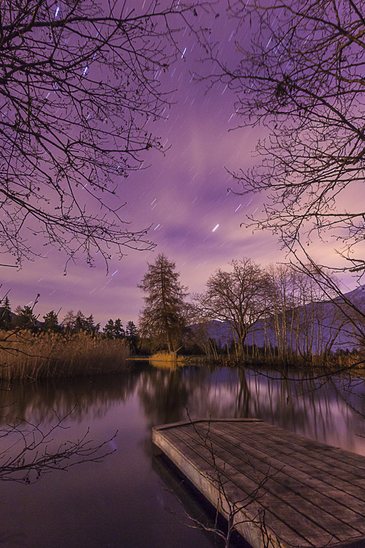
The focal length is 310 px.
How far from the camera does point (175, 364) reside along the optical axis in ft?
94.9

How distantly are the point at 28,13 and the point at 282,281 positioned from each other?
25.0 metres

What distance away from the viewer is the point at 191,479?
12.0 ft

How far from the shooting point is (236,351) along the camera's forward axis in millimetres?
28650

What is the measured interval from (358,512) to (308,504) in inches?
14.2

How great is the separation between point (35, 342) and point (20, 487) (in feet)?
33.3

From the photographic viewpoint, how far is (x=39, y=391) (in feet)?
34.2

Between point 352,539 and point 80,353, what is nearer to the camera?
point 352,539

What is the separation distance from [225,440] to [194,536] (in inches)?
67.7

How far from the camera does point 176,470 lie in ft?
14.6

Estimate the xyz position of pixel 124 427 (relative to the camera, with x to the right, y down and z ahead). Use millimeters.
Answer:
(-1371, 3675, 7039)

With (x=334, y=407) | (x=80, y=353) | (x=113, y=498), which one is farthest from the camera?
(x=80, y=353)

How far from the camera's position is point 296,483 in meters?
2.93

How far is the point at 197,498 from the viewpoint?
359 cm

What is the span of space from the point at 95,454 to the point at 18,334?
4596 mm

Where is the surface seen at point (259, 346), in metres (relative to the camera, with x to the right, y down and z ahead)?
(7.51, 7.28, 30.33)

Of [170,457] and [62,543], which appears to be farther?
[170,457]

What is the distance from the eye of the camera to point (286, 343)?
2208cm

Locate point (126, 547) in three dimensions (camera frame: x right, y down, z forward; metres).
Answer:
(-0.52, 2.55, 2.66)

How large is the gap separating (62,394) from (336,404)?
9202mm

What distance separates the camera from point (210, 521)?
10.2ft

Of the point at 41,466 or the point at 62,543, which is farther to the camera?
the point at 62,543

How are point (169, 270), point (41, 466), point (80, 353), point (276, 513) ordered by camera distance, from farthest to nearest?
point (169, 270), point (80, 353), point (276, 513), point (41, 466)
